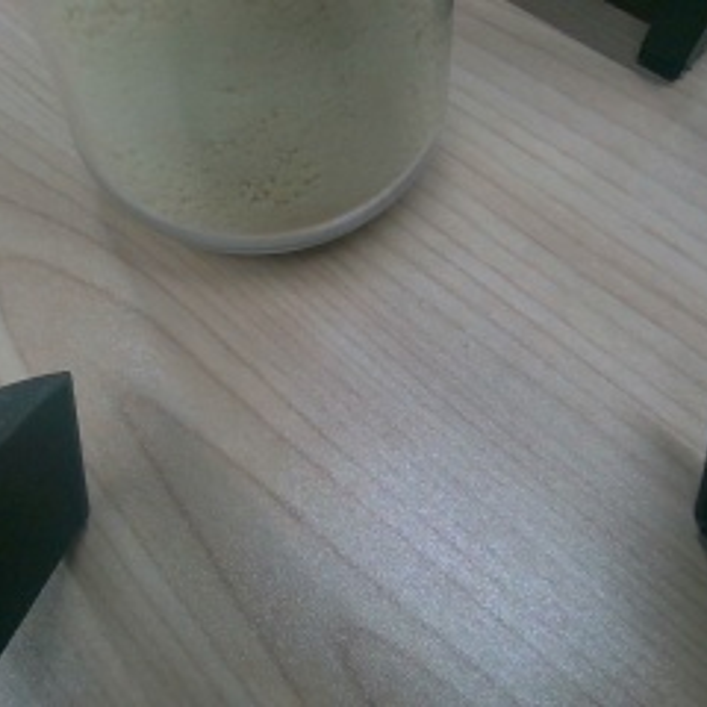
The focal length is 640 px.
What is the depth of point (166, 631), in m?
0.09
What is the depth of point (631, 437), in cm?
10.5
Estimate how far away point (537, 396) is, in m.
0.11
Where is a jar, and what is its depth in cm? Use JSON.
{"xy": [254, 119], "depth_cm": 9.1}
